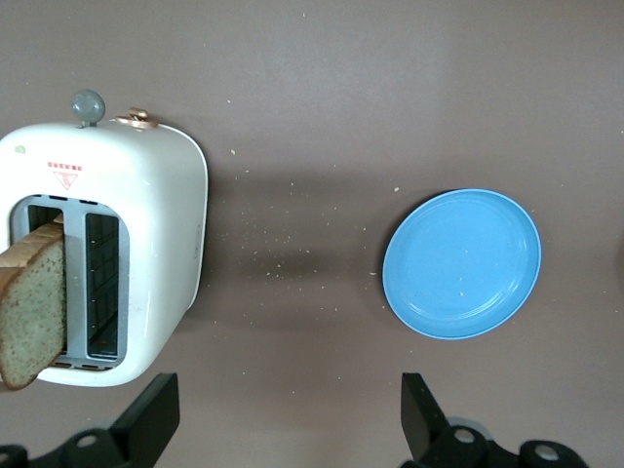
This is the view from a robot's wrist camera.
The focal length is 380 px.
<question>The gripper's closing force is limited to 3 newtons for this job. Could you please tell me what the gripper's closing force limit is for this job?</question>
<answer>3 newtons</answer>
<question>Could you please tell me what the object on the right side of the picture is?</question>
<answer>A round blue plate</answer>
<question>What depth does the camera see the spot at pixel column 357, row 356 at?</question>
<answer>52.0 centimeters</answer>
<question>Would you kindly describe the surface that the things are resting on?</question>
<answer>They are resting on a plain, smooth greyish-brown surface scattered with small pale crumbs.</answer>
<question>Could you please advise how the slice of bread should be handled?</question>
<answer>Please grip the bread gently so that it is not squashed or torn, and draw it straight out of the slot.</answer>
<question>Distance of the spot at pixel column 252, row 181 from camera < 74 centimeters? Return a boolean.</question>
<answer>True</answer>
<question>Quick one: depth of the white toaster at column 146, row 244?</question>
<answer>29.3 centimeters</answer>
